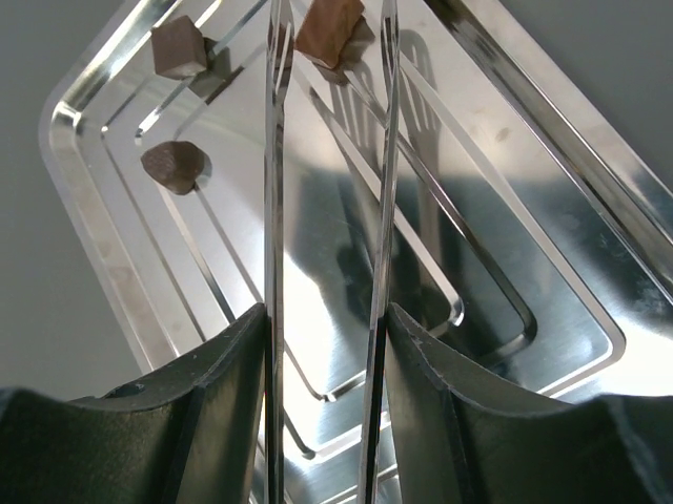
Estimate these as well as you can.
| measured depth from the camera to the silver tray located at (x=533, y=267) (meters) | 0.171 |
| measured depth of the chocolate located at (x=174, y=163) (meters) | 0.225 |
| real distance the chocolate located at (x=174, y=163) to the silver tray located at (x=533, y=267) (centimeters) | 18.8 |
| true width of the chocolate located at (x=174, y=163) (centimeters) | 2.8 |
